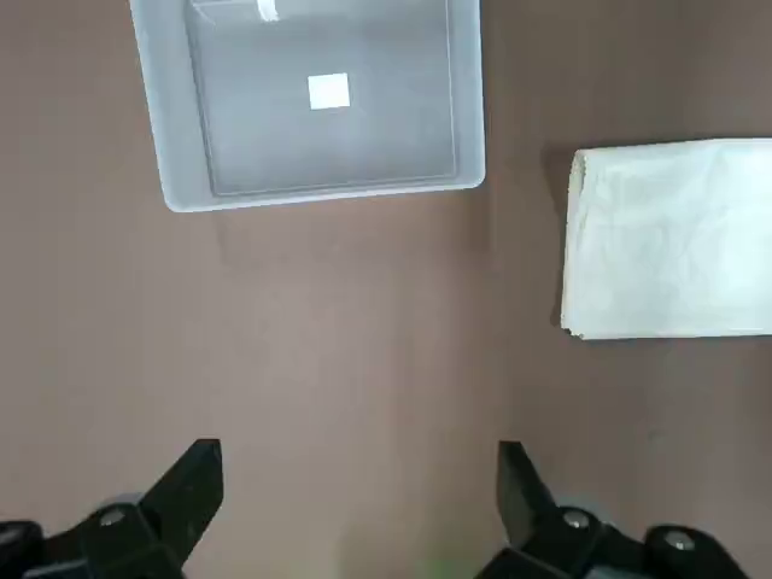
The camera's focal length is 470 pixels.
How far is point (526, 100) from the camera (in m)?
0.543
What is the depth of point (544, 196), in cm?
56.4
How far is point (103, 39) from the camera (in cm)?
53.2
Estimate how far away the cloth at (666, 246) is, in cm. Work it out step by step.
Actual span ~ 22.9 cm
Opposite edges: (666, 145), (666, 335)
Span in pixels = 335 - 145 = 190 px
Depth = focal length * actual span / span in pixels = 470 * 22.9 / 190 = 56.6 cm
